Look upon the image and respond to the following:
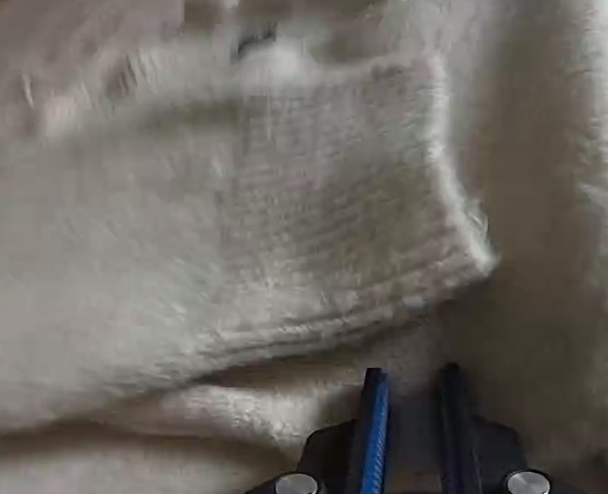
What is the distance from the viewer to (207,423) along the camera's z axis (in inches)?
5.35

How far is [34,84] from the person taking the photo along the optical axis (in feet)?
1.224

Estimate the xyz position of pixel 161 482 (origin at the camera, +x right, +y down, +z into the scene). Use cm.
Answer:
(-4.8, 7.2, 15.0)

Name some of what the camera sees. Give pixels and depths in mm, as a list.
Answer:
- sleeve [263, 215]: 166 mm

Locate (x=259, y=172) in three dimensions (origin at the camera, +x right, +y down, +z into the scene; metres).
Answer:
(-0.016, -0.026, 0.180)

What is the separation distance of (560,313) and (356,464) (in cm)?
5.8

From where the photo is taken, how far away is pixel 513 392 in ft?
0.359

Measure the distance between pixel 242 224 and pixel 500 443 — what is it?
0.107m

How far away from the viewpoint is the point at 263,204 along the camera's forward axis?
0.555 feet

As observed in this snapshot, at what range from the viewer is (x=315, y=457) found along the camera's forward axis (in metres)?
0.090

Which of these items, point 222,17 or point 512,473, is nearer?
point 512,473

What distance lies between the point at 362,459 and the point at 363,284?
0.189 ft

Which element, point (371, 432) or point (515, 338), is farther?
point (515, 338)

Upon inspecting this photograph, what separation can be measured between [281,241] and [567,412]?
0.093 meters

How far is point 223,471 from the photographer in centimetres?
14.3

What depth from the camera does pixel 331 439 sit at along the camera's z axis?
3.76 inches

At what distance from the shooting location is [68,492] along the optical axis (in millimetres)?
161
